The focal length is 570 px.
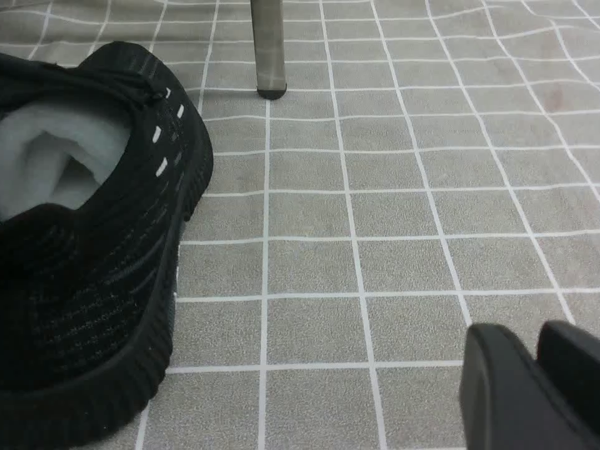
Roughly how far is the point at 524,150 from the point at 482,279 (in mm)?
130

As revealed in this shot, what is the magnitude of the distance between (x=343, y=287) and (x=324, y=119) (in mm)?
168

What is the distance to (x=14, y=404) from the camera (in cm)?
21.2

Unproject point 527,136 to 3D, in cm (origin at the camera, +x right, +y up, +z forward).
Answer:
(16.0, 6.2, 40.2)

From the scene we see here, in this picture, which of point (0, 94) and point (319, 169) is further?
point (319, 169)

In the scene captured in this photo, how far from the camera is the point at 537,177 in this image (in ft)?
1.202

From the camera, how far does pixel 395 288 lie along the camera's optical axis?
29.7 cm

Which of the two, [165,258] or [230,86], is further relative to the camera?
[230,86]

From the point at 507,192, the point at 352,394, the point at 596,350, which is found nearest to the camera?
the point at 596,350

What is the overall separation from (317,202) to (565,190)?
0.506 feet

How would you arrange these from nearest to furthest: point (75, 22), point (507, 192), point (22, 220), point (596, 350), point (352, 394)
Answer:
point (596, 350) → point (22, 220) → point (352, 394) → point (507, 192) → point (75, 22)

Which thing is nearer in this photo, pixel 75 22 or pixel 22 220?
pixel 22 220

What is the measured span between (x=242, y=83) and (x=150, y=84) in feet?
0.583

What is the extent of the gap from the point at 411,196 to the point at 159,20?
0.361 meters

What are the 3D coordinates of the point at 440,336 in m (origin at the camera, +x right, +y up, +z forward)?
(0.068, -0.054, 0.274)

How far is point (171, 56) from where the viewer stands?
51.2cm

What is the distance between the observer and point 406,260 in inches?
12.30

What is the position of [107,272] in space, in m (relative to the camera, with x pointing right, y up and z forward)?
(-0.078, -0.019, 0.230)

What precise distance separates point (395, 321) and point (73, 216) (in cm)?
15.7

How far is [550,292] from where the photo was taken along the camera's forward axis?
29.3cm

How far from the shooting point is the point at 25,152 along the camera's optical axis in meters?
0.272

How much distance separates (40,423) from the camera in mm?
218

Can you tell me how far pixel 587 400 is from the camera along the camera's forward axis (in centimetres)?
9.0
